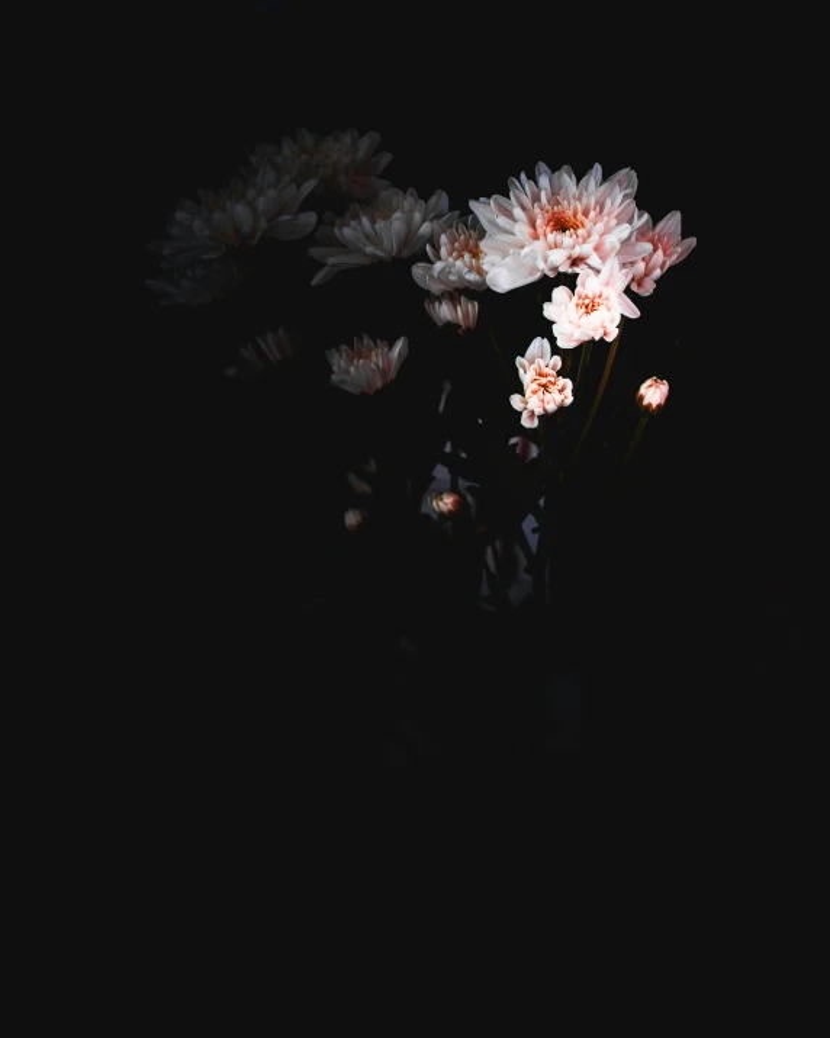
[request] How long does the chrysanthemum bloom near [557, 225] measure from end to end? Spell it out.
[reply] six centimetres
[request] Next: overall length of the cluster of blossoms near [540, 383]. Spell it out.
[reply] four centimetres
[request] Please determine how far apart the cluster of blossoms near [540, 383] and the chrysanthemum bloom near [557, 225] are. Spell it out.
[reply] six centimetres
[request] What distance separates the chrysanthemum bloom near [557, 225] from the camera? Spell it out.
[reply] forty-six centimetres
